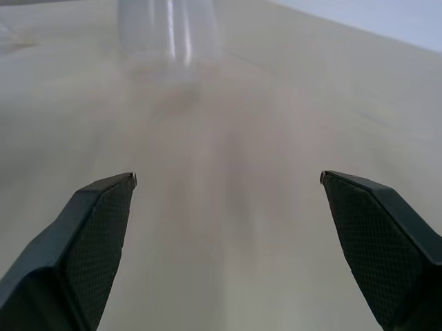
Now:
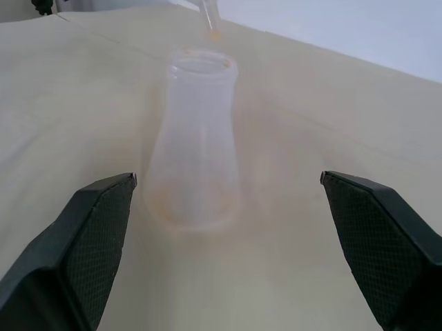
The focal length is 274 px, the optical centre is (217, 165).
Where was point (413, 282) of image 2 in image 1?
on the gripper
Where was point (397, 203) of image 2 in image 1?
on the gripper
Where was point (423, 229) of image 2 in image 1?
on the gripper
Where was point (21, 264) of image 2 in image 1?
on the gripper
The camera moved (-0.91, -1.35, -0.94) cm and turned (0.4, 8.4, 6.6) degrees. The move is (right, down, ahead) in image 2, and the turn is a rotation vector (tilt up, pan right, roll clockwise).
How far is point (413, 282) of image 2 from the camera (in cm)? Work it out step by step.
In image 1: it moves with the camera, so can't triangulate
Estimated depth ≈ 5.9 cm
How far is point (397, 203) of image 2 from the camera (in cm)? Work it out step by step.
In image 1: it moves with the camera, so can't triangulate
Estimated depth ≈ 6.8 cm
